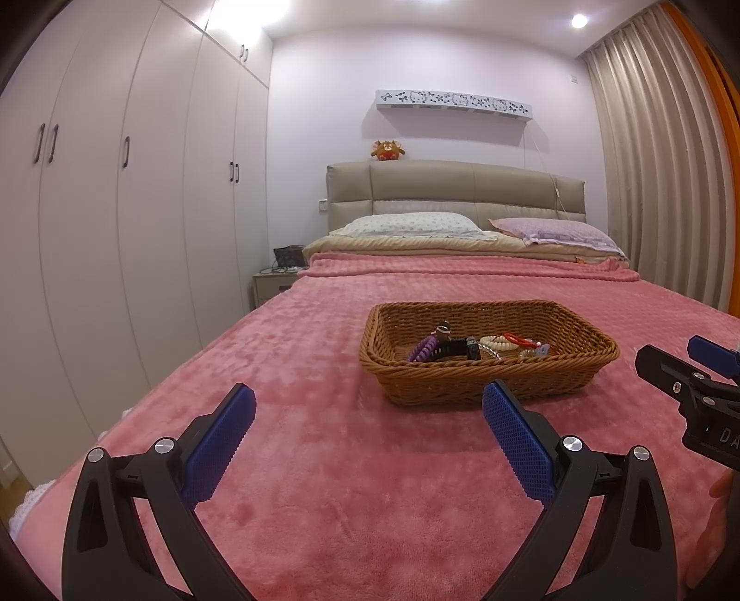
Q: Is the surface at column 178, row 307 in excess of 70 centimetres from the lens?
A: Yes.
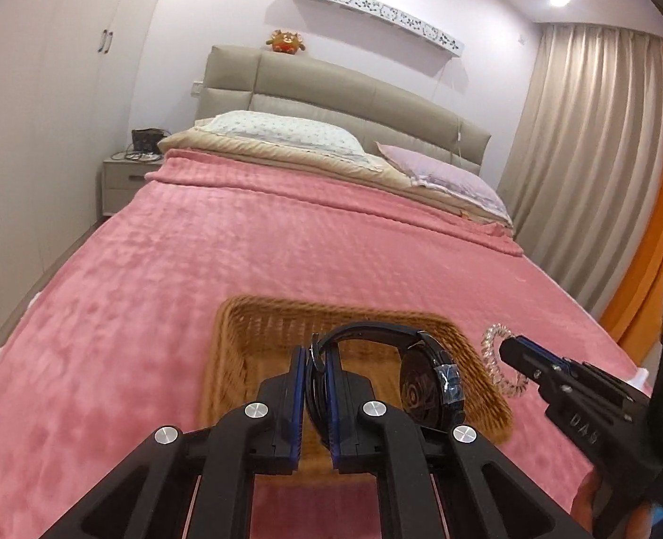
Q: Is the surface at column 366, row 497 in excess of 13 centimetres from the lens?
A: Yes.
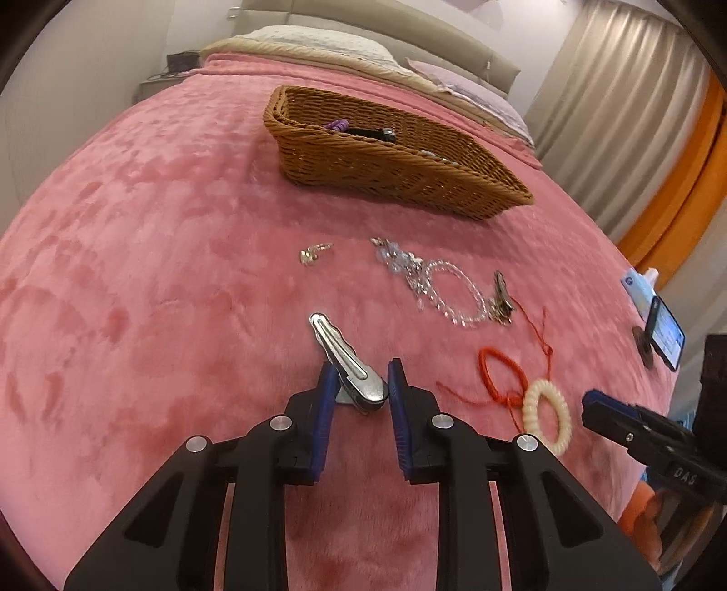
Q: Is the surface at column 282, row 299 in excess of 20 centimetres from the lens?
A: No.
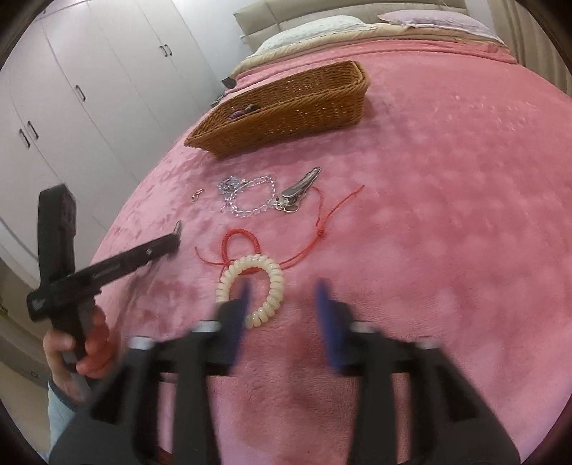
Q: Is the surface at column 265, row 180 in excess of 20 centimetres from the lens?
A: Yes.
